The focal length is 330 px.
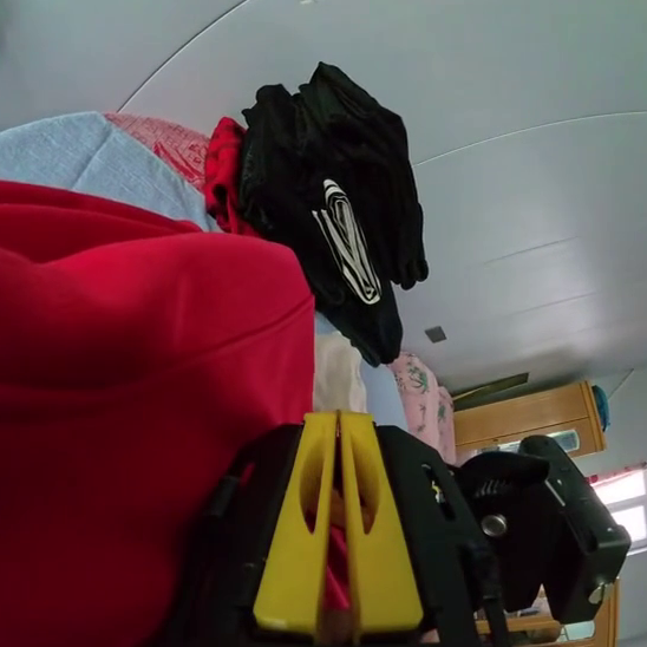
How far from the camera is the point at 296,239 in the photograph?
0.571 meters

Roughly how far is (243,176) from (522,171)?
78.8cm

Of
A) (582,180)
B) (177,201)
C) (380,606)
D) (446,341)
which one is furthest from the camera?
(446,341)

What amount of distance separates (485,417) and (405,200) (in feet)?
7.378

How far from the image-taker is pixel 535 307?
1416mm

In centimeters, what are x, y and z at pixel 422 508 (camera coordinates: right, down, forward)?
(2.5, 4.5, 7.3)

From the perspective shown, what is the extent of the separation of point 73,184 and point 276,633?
0.476 meters

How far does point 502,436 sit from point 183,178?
100.44 inches

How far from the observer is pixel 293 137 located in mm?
496

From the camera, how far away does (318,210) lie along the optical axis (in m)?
0.529

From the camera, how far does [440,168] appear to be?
34.03 inches

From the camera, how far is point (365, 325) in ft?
2.623

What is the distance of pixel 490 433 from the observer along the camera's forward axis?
2246 millimetres

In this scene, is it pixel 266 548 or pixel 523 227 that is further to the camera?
pixel 523 227

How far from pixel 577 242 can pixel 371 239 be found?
40.05 inches

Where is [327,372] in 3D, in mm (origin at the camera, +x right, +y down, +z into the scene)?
(6, 66, 459)

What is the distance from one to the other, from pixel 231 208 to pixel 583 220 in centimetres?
115.3

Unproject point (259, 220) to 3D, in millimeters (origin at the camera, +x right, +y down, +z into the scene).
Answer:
(-104, -173, 549)

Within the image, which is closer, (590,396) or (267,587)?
(267,587)

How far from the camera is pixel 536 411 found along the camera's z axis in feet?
7.199

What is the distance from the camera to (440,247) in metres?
1.114

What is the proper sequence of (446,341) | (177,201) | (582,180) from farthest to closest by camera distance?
(446,341) → (582,180) → (177,201)

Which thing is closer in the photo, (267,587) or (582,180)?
(267,587)
